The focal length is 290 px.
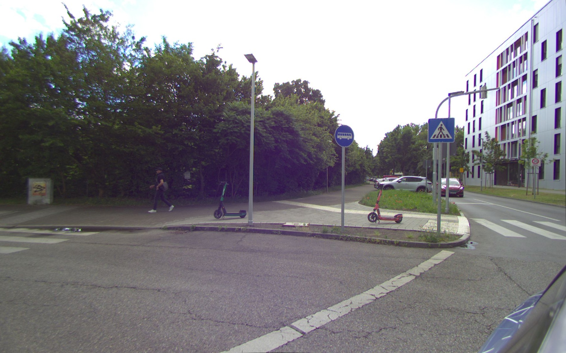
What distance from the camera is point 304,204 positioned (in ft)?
44.8

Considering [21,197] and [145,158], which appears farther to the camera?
[21,197]

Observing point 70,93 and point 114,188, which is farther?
point 114,188

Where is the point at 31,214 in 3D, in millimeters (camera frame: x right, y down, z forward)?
(-8890, 1441, 10486)

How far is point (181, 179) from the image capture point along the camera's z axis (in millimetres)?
16142

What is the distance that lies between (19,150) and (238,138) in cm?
1077

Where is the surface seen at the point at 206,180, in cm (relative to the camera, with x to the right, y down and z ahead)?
(-475, 44, 1912)

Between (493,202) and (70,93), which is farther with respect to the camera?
(493,202)

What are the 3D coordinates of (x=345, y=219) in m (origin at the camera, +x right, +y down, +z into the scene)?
(2.22, 1.50, 9.74)

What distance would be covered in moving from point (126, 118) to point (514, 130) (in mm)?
49945

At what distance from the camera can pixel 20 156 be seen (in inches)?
533

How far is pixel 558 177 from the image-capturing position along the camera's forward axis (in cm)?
3295

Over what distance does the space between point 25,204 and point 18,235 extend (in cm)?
657

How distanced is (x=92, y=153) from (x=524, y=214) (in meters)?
21.7

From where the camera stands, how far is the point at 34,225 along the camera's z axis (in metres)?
8.85

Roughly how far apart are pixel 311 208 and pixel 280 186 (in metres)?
6.82

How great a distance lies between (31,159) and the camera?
15016 mm

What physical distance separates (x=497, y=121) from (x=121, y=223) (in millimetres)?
55642

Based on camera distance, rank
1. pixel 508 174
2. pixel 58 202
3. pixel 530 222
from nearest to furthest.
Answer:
pixel 530 222
pixel 58 202
pixel 508 174

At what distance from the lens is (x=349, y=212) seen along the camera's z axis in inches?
449

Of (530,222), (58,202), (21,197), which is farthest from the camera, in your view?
(21,197)

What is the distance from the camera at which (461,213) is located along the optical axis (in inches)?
473

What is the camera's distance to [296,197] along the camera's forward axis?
17175 millimetres
